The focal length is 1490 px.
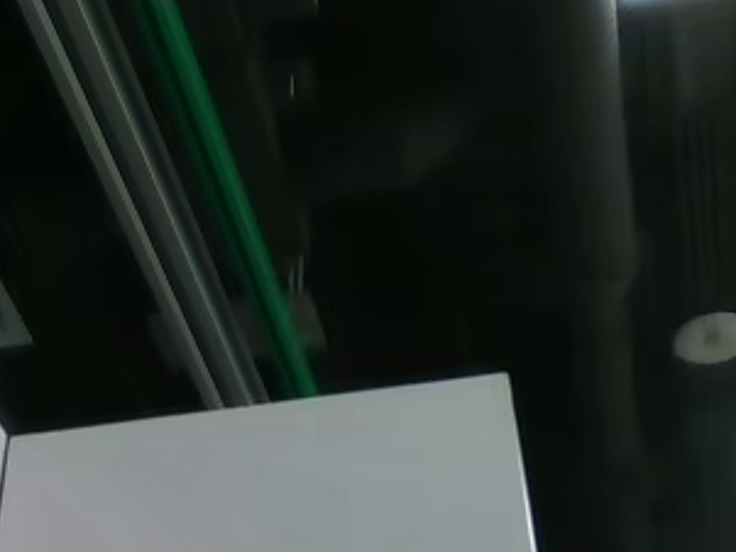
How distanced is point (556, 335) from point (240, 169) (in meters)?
1.539

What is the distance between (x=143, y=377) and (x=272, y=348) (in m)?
0.416

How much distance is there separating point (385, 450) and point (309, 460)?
5.6 cm

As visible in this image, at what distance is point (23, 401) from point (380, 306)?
2.908 ft

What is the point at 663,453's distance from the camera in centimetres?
494.6

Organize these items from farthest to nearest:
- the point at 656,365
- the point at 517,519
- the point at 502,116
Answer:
1. the point at 656,365
2. the point at 502,116
3. the point at 517,519

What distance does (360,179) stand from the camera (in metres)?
3.041

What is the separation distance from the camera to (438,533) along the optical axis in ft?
3.424

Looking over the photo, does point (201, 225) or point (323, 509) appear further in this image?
point (201, 225)

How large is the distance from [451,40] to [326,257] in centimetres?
75.9

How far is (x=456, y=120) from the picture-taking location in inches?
119.18

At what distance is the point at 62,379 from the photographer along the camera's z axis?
3.276m

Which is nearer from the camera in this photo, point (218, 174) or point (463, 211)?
point (218, 174)

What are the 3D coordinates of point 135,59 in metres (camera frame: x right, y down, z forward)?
(-0.404, -0.379, 2.568)

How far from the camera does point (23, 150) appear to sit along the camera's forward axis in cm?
272.0

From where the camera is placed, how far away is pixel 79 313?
3.092 meters

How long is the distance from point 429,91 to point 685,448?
2.304 meters

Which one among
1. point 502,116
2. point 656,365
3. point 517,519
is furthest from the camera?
point 656,365

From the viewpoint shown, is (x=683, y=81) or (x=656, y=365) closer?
(x=683, y=81)

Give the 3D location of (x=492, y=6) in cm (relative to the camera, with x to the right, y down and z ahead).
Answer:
(23.7, -51.6, 286.3)

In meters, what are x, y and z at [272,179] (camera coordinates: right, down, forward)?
(-0.184, -0.188, 2.877)

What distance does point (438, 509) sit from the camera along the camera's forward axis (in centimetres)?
105.6

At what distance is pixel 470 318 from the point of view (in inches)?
148.39
